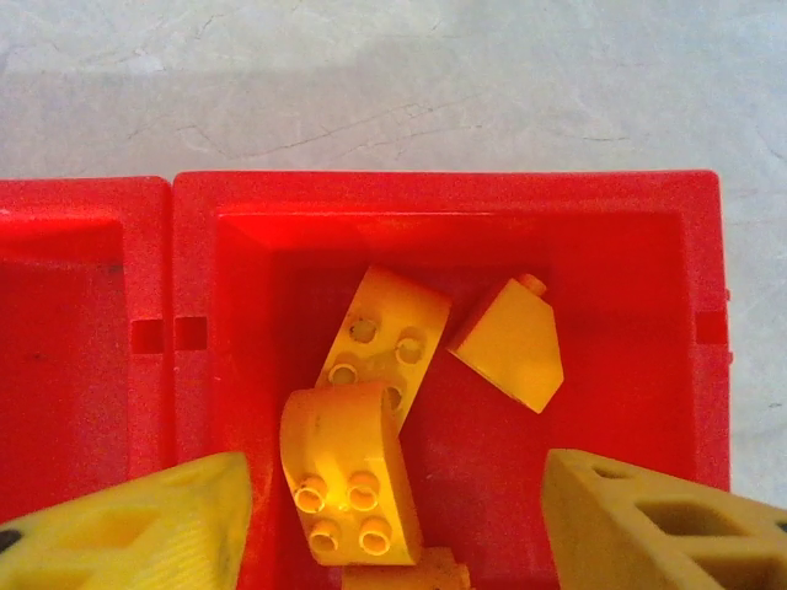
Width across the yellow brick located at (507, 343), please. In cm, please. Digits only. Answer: 3.0
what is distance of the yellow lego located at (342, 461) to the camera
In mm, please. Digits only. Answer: 139
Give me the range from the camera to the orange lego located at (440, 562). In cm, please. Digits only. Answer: 15.8
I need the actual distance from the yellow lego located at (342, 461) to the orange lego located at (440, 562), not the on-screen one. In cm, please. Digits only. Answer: 5.3
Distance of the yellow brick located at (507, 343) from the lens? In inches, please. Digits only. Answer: 5.8
